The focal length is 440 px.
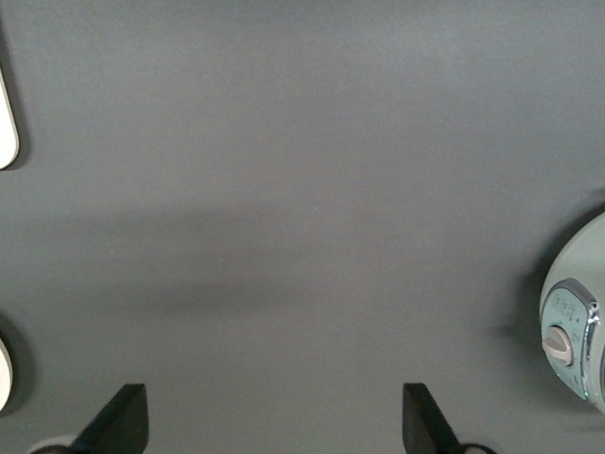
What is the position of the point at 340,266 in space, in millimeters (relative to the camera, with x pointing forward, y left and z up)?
(505, -43, -47)

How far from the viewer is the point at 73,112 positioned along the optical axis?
463mm

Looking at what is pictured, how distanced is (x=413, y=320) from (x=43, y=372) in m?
0.49

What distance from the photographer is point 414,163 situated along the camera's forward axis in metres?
0.47

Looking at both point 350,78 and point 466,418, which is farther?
point 466,418

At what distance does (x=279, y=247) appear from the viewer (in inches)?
19.71

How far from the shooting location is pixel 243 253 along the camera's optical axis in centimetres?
50.4

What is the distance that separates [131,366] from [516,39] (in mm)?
579

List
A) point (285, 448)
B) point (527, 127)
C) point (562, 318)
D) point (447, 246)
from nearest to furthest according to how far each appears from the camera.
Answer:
point (562, 318), point (527, 127), point (447, 246), point (285, 448)

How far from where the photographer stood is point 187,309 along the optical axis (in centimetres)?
52.8

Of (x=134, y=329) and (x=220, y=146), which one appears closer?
(x=220, y=146)

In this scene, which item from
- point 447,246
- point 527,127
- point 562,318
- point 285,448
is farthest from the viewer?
point 285,448

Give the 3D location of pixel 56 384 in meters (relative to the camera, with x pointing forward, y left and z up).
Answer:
(0.568, 0.332, -0.213)

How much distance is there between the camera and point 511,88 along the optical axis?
44.4 centimetres

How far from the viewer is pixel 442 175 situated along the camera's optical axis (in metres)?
0.47

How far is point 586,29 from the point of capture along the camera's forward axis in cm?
42.6

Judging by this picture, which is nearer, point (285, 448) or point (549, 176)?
point (549, 176)

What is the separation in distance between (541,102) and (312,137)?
0.23 meters

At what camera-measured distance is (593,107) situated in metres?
0.45

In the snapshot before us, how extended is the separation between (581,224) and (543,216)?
0.145 ft

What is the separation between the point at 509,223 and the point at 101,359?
0.53 m

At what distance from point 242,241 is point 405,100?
9.13 inches

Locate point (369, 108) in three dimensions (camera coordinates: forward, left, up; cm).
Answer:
(45.3, -6.8, 12.2)
